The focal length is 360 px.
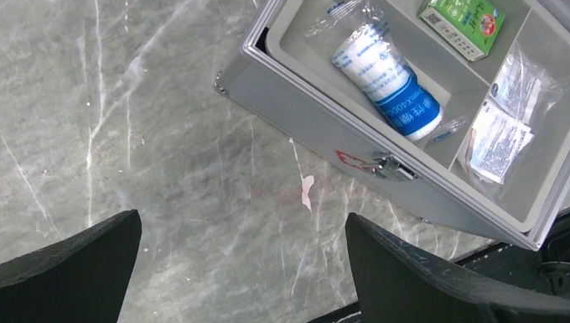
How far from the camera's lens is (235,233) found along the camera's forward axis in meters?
0.316

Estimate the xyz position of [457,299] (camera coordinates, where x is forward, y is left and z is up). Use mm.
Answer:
(70, -32, -26)

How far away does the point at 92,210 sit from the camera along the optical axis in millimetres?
276

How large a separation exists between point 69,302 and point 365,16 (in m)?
0.219

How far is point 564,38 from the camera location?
0.922 ft

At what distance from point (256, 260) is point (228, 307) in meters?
0.049

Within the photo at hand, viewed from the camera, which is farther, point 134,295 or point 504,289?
point 134,295

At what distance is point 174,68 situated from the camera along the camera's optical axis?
296 millimetres

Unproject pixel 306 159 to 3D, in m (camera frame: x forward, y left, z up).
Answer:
(0.337, -0.019, 0.001)

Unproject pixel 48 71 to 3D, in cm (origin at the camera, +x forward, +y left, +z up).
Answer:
(26.4, 18.1, 6.9)

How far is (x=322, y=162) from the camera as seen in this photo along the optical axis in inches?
13.50

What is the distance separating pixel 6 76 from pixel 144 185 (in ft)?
0.423

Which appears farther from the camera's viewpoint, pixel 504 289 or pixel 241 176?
pixel 241 176

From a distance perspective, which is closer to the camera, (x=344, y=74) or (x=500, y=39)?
(x=344, y=74)

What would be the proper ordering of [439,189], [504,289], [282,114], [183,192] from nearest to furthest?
[504,289], [439,189], [282,114], [183,192]

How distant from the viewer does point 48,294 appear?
3.08 inches

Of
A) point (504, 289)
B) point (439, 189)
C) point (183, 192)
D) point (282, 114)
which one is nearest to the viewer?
point (504, 289)

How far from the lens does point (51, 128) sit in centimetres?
26.5

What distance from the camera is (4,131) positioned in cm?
25.5

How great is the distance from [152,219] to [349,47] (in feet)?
0.659

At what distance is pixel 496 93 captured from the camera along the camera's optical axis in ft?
0.950

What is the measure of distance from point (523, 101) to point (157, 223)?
12.21 inches

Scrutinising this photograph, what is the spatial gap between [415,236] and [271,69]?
0.851 ft
